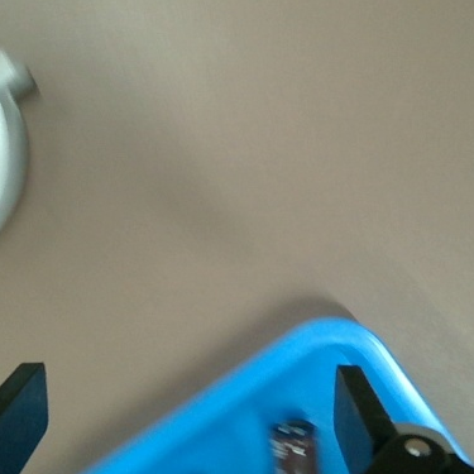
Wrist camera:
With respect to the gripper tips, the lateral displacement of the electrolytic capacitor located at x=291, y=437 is 5.2cm to the right.
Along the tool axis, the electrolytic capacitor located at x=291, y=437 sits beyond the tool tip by 12.0cm.
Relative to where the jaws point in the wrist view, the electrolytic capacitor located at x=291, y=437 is 8.7cm down.
